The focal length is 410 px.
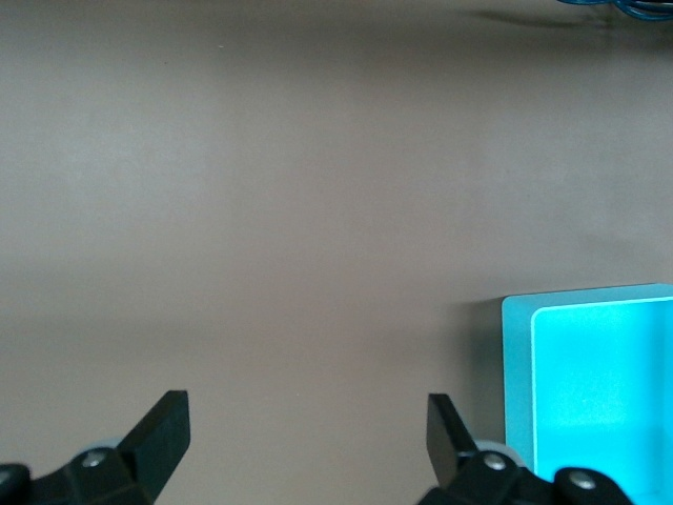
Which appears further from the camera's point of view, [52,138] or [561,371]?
[561,371]

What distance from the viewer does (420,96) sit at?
0.50m

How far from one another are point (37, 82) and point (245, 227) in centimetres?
30.3

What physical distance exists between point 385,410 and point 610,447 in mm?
323

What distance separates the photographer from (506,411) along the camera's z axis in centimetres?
55.0

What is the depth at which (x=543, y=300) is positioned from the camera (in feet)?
1.57

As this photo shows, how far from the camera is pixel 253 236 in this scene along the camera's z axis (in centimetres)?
51.6

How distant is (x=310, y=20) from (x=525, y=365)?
481mm

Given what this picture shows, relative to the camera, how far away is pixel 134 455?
11.2 cm

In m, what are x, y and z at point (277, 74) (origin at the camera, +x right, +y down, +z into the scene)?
(-0.076, -0.219, 0.494)

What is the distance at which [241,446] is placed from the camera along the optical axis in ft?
1.80

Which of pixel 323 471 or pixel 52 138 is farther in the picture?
pixel 323 471

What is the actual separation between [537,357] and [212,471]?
0.47 m

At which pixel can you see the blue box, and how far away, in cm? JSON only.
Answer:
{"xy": [589, 368], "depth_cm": 54.9}

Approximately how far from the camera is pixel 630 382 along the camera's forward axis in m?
0.55

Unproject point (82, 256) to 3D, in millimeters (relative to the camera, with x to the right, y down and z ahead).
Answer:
(-326, 3, 513)

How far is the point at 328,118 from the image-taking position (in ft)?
1.65

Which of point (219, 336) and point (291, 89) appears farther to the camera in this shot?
point (219, 336)
